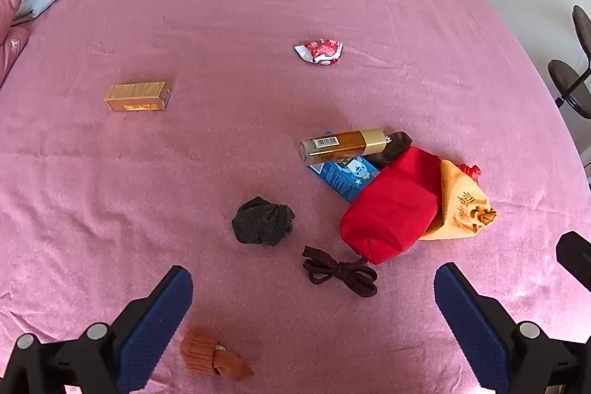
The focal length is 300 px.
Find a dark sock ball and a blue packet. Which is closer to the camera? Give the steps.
Dark sock ball: pixel (262, 222), depth ≈ 35.4 cm
Blue packet: pixel (344, 175), depth ≈ 40.1 cm
Compare the depths: 35.4 < 40.1
Closer: dark sock ball
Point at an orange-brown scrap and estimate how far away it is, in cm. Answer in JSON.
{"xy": [213, 355], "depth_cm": 28.0}
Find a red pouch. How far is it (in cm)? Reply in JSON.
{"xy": [392, 211], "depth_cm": 37.5}
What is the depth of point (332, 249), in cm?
39.6
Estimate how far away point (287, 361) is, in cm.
31.9
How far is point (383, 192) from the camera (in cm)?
38.8
